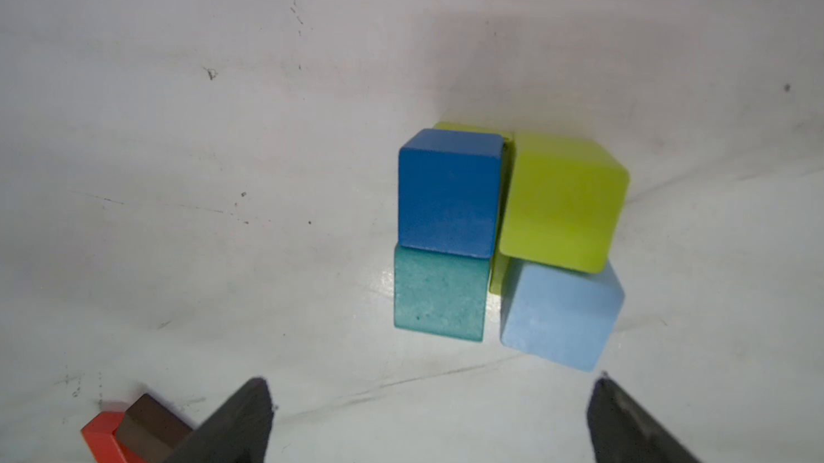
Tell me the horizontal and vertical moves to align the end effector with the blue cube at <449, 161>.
Right by 0.3 inches; up by 1.8 inches.
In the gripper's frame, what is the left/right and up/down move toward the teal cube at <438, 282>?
Right by 0.2 inches; up by 0.3 inches.
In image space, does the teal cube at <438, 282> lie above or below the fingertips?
Above.
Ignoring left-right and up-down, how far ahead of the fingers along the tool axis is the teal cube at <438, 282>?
1.3 inches.
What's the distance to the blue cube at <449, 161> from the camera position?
4.2 inches.
